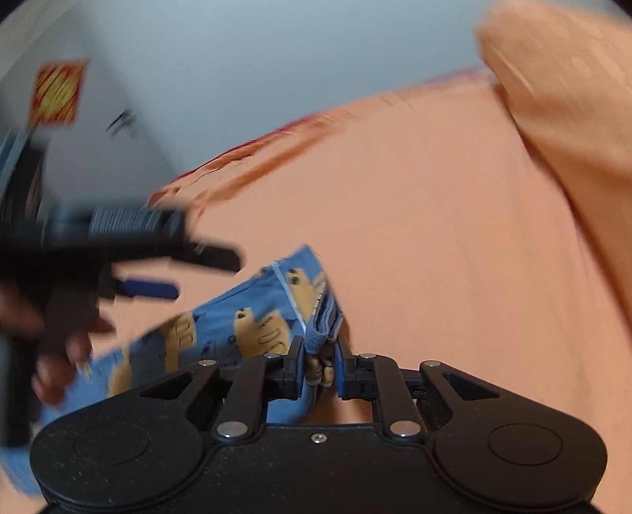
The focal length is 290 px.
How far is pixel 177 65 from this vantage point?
120.6cm

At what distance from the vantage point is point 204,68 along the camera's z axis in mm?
1231

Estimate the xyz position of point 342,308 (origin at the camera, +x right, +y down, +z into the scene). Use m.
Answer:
(0.016, 0.025, 0.202)

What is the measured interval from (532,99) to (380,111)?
1.082 feet

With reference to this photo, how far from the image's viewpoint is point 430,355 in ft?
0.49

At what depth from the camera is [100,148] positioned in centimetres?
136.9

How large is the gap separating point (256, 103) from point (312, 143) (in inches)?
46.80

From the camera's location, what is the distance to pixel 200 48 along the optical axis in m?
1.14

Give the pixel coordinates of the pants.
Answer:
(253, 317)

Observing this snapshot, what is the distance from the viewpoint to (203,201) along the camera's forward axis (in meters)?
0.45

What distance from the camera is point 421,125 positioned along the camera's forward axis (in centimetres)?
37.4

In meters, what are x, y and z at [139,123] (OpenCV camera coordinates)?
(-1.121, -0.925, 1.411)

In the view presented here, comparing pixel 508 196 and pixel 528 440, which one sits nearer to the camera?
pixel 528 440

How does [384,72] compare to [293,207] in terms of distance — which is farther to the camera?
[384,72]

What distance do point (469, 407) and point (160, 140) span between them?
6.579ft

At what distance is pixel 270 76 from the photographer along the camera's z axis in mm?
1266

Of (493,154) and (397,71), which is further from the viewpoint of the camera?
(397,71)

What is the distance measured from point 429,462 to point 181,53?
6.051ft
